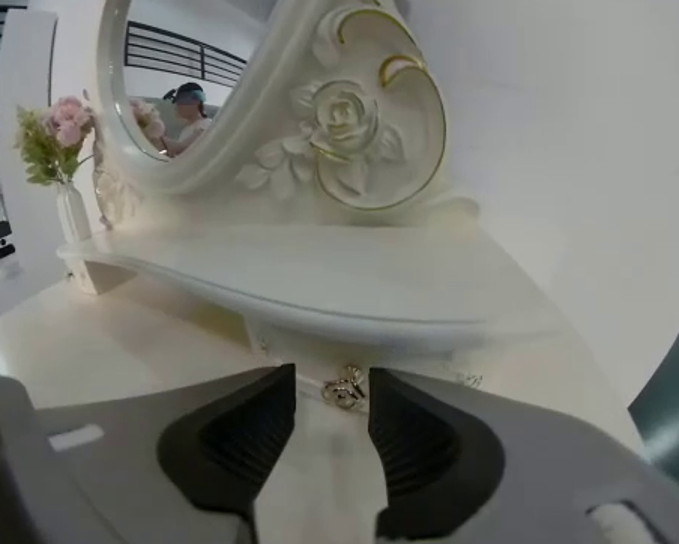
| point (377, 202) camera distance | 0.19 meters |
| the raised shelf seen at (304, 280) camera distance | 0.12 meters |
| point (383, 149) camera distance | 0.17 meters |
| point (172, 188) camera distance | 0.25 meters |
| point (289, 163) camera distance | 0.20 meters |
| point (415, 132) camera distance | 0.16 meters |
